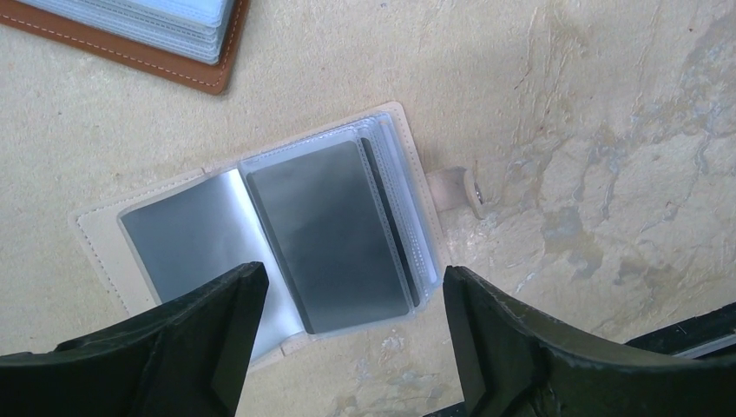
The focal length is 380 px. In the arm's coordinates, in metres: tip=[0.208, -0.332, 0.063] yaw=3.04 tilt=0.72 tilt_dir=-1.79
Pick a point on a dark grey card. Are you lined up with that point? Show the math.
Dark grey card: pixel (333, 234)
Spot straight below the gripper: (350, 254)
Gap right in the image: about -0.008 m
Gap up in the image: about 0.010 m
Image right, in the arm's axes = (cos(yaw), sin(yaw)) = (cos(3.04), sin(3.04)) = (-0.995, 0.101)
Image up, in the arm's axes = (-sin(yaw), cos(yaw)) = (-0.101, -0.995)
Move = gap right * image right + gap up * image up = -0.008 * (-0.995, 0.101) + 0.010 * (-0.101, -0.995) = (0.007, -0.011) m
New position = tip + move = (0.208, -0.332) + (0.007, -0.011) = (0.215, -0.343) m
Distance to move = sqrt(0.007^2 + (-0.011)^2) = 0.013 m
Lined up (within 0.02 m)? 0.013 < 0.02, so yes
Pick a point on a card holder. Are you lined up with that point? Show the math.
Card holder: pixel (403, 143)
Spot straight below the gripper: (350, 254)
Gap right in the image: about 0.028 m
Gap up in the image: about 0.053 m
Image right, in the arm's axes = (cos(yaw), sin(yaw)) = (cos(3.04), sin(3.04)) = (-0.995, 0.101)
Image up, in the arm's axes = (-sin(yaw), cos(yaw)) = (-0.101, -0.995)
Move = gap right * image right + gap up * image up = 0.028 * (-0.995, 0.101) + 0.053 * (-0.101, -0.995) = (-0.033, -0.050) m
New position = tip + move = (0.208, -0.332) + (-0.033, -0.050) = (0.175, -0.382) m
Distance to move = sqrt((-0.033)^2 + (-0.050)^2) = 0.060 m
Lined up (within 0.02 m)? 0.060 >= 0.02, so no
